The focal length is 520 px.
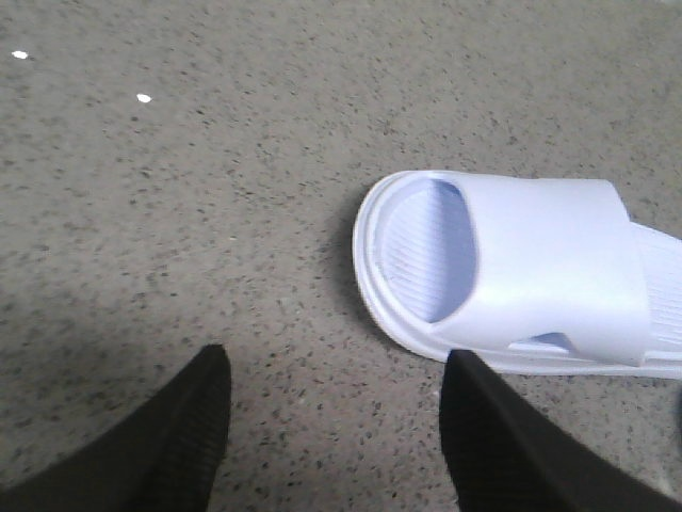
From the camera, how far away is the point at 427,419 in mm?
228

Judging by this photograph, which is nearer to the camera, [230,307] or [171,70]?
[230,307]

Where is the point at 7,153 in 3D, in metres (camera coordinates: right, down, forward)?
(-0.131, -0.032, 0.209)

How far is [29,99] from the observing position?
22.1cm

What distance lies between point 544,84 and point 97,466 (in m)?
0.373

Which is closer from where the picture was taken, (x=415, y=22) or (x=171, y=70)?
(x=171, y=70)

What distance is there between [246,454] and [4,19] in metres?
0.213

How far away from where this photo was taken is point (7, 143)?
210mm

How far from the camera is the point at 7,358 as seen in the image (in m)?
0.179

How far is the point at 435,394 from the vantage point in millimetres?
234

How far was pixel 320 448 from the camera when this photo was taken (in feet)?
0.673

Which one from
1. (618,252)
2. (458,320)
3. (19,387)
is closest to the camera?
(19,387)

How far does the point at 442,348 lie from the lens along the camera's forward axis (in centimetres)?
22.3

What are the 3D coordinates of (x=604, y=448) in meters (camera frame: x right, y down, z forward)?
(0.126, 0.102, 0.254)

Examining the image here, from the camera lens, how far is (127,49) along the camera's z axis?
0.251 meters

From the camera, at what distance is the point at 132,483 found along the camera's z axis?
0.210 feet

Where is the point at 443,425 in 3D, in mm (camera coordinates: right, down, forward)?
(22, 41, 113)

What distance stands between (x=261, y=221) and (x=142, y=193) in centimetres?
5.1

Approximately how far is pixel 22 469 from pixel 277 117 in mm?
180

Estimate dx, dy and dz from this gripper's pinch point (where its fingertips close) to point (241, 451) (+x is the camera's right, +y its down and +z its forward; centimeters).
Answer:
(-3.6, 4.6, 7.8)

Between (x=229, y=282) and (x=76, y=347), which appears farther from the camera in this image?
(x=229, y=282)

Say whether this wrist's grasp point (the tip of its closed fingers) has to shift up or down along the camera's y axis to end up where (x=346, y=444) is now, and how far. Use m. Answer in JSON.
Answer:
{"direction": "down", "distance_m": 0.050}

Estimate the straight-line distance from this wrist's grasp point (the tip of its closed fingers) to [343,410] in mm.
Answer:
106

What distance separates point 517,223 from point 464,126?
0.104 m

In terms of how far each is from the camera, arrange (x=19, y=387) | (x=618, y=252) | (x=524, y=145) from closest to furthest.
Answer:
(x=19, y=387), (x=618, y=252), (x=524, y=145)

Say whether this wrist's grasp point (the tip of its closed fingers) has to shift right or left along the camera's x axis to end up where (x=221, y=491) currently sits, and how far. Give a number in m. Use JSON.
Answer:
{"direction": "left", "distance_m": 0.042}

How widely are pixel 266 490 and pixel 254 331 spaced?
0.192ft
